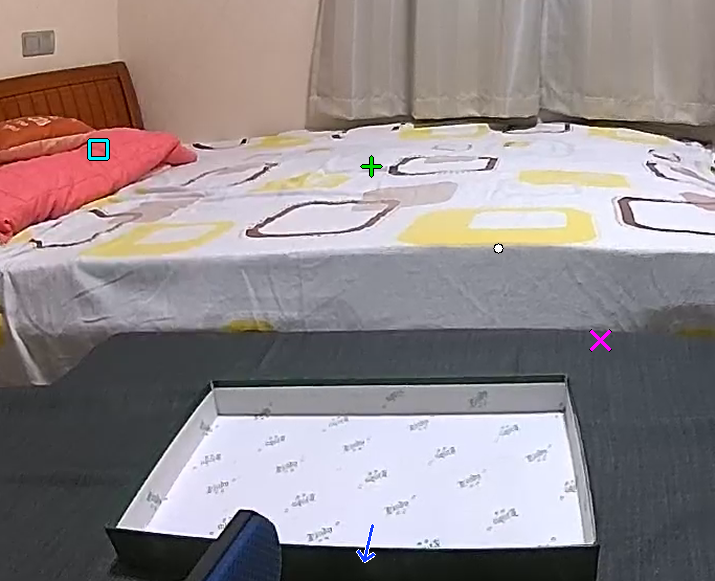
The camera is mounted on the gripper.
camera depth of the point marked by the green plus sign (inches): 56.8
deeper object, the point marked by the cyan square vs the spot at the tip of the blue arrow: point marked by the cyan square
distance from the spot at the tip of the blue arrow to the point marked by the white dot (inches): 18.5
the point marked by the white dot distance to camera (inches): 29.2
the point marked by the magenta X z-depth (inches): 26.4
